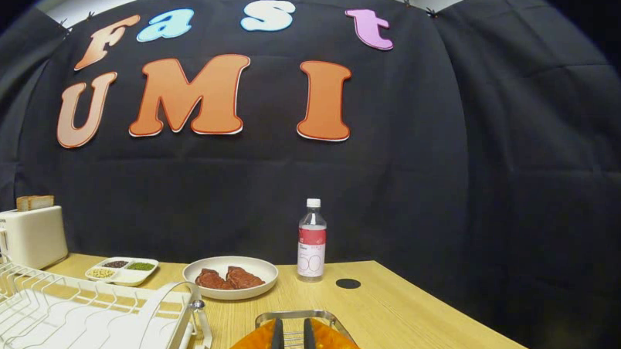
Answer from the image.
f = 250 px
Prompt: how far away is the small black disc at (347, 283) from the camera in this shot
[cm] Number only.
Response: 46.2

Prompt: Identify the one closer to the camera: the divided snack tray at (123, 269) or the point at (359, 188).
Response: divided snack tray at (123, 269)

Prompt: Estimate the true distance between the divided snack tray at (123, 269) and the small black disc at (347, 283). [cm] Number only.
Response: 47.7

